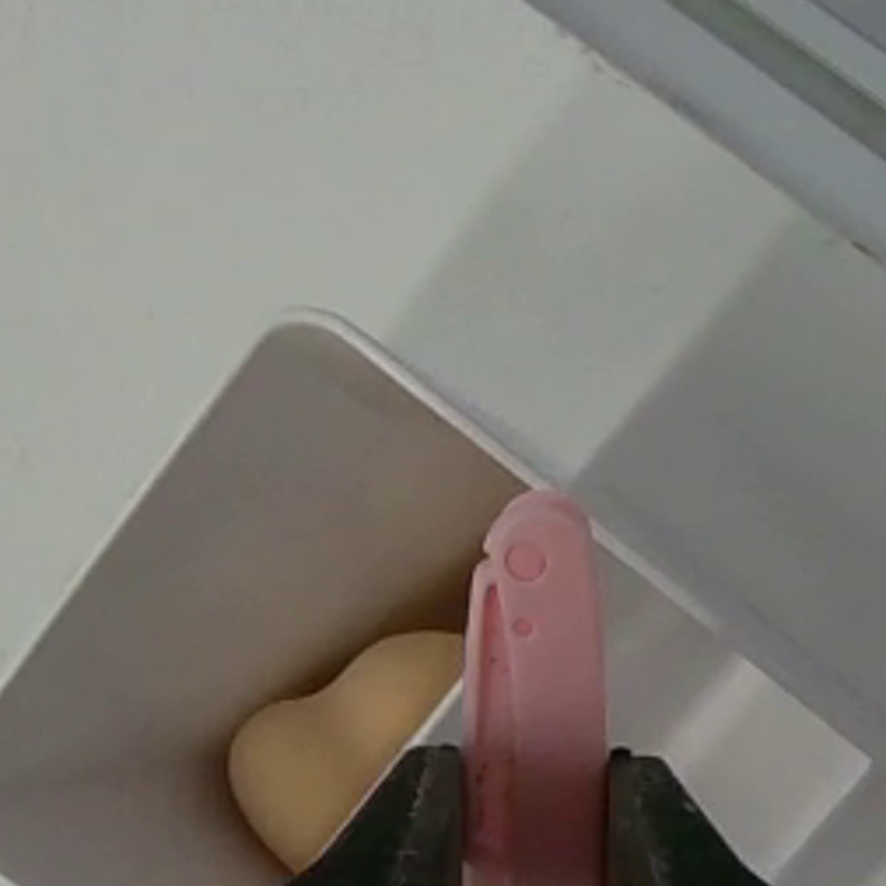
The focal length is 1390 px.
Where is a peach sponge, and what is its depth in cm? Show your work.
Location: (330, 754)
Edges: (250, 824), (413, 631)
Apparent span = √((413 - 250)² + (824 - 631)²) = 253 px
Real span ≈ 4.6 cm
Distance from the camera = focal length · real span / apparent span = 1390 · 4.6 / 253 = 25.3 cm
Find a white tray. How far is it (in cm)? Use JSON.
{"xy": [113, 621], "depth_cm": 20.6}
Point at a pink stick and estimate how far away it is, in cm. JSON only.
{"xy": [541, 810], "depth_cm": 13.9}
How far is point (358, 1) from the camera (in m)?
0.338
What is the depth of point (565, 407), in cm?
31.4
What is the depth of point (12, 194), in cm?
37.2
